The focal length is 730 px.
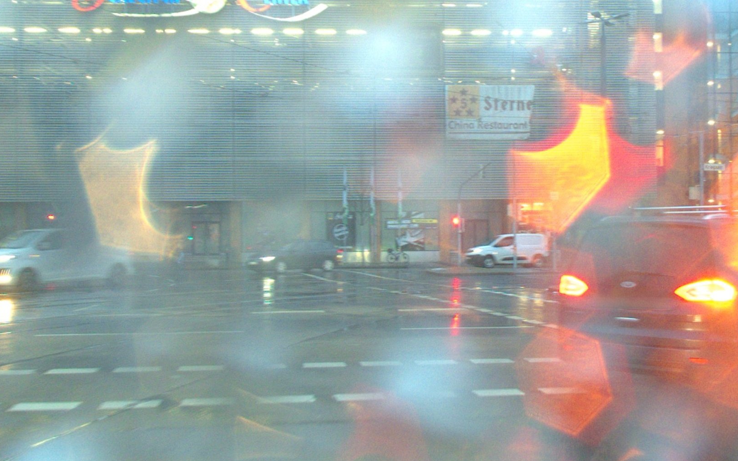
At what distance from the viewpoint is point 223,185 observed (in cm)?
5618

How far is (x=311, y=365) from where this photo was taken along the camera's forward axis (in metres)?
8.58

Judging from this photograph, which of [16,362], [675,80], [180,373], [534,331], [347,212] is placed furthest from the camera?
[675,80]

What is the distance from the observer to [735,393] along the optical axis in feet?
20.3

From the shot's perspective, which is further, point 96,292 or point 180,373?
point 96,292

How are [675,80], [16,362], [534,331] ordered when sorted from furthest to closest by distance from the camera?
[675,80]
[16,362]
[534,331]

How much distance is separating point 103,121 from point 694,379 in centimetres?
5563

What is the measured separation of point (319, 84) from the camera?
56.4 meters

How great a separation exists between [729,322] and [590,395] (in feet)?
4.38

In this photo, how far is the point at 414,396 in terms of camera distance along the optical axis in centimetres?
705

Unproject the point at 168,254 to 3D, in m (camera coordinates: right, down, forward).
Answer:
(-15.28, 1.77, 56.73)

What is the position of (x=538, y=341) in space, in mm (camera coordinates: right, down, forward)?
(1563, 979, 6734)

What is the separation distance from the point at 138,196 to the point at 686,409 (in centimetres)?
5412

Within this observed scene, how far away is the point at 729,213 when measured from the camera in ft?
22.8

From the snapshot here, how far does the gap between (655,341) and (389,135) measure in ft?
166

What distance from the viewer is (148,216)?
56784mm

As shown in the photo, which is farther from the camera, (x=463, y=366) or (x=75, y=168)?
(x=75, y=168)

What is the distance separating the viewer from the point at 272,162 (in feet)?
185

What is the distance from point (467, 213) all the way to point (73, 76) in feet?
104

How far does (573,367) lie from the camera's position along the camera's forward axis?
6714 millimetres

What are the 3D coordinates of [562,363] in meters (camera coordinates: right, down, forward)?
(1.83, 1.21, 6.89)

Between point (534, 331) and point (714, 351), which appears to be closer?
point (714, 351)

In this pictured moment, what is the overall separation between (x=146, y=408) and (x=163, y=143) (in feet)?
171
